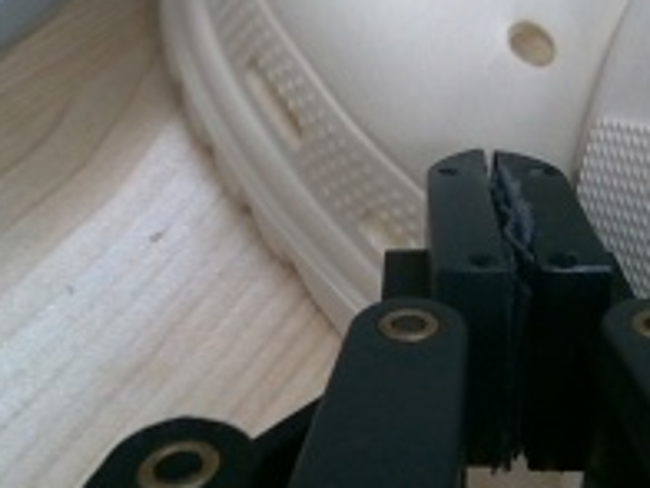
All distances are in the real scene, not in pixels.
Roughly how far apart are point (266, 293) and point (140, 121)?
48mm

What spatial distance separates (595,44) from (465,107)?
23 millimetres

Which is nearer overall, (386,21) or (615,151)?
(615,151)

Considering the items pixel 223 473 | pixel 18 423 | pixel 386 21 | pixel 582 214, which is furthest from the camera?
pixel 18 423

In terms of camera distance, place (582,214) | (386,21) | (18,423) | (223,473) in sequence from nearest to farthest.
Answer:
(223,473) < (582,214) < (386,21) < (18,423)

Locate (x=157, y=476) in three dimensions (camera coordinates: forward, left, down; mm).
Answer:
(63, 14, 19)

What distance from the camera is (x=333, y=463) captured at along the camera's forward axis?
0.190 ft

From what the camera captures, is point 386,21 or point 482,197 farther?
point 386,21

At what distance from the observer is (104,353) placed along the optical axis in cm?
15.1

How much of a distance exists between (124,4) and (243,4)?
0.180ft

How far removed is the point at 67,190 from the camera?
0.159 m

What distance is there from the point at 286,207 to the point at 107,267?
0.042 m

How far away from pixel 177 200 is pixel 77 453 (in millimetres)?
54

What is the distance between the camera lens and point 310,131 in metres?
0.126

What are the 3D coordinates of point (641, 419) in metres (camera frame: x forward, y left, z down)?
(0.063, -0.029, 0.016)

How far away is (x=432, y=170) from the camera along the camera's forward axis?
0.101 meters

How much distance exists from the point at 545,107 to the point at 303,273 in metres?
0.066

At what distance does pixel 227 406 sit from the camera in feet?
0.497

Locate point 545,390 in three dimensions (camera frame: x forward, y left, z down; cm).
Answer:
(8.2, -2.6, 1.7)

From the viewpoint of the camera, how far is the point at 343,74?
0.118 m

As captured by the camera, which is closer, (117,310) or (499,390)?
(499,390)

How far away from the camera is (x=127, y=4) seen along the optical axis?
17.3cm

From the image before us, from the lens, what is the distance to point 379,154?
11.7 cm
